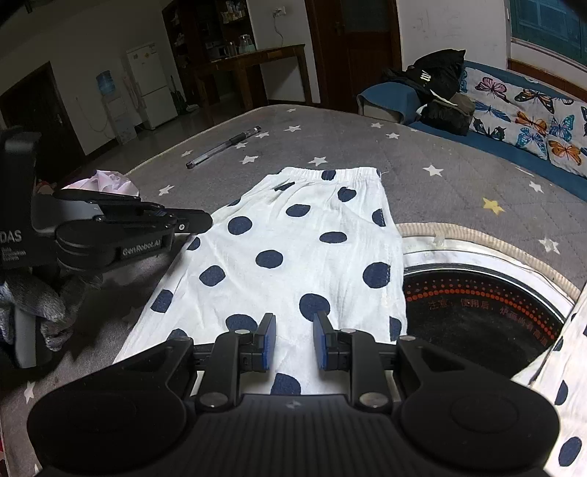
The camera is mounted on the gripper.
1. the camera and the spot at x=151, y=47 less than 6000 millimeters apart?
yes
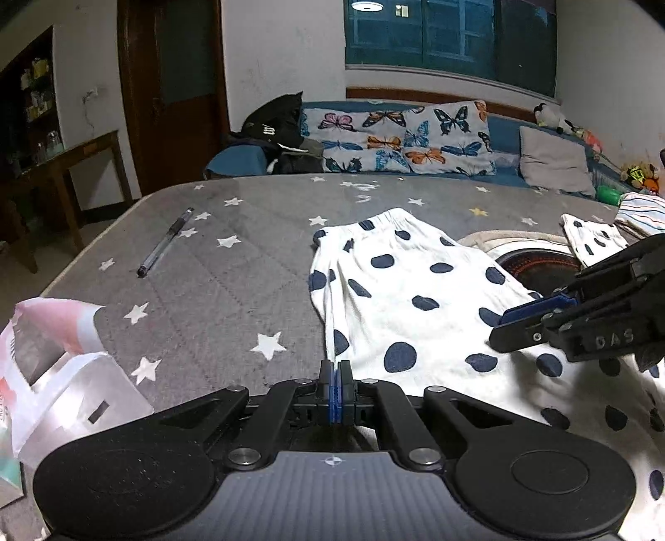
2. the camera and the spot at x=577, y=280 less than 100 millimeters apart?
no
